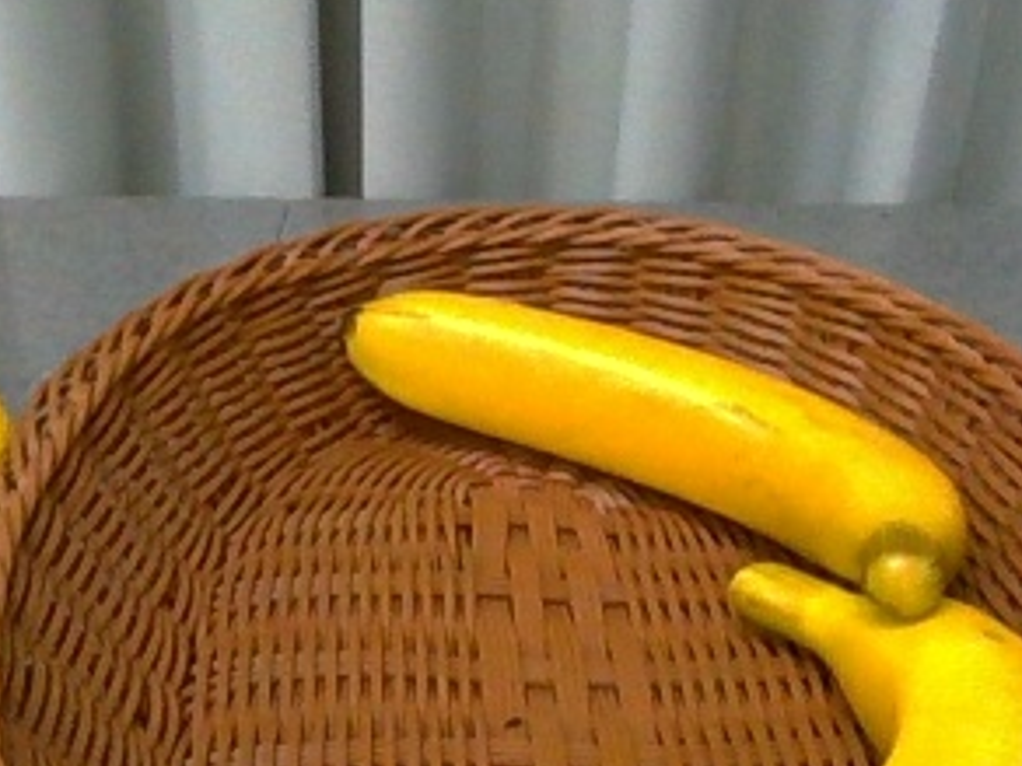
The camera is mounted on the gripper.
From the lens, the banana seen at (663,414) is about 37.3 centimeters away.
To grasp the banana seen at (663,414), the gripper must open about 3.8 centimeters.
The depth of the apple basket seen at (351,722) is 32.0 centimeters.
